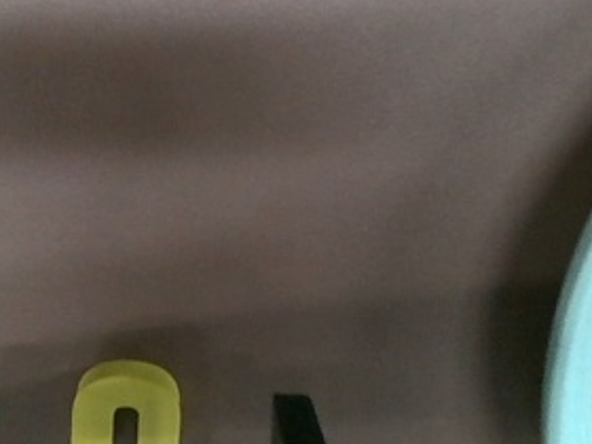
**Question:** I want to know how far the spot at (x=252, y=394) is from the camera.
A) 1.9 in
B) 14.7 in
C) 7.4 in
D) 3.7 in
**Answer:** C

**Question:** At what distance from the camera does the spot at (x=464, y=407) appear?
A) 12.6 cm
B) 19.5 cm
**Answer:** B

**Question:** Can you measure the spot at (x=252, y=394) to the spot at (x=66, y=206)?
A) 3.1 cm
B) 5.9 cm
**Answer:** B

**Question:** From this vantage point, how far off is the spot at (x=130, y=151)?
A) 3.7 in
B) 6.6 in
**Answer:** B

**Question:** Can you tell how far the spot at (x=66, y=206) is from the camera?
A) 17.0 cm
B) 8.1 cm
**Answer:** A

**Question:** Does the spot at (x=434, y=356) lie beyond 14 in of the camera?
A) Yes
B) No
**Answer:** B

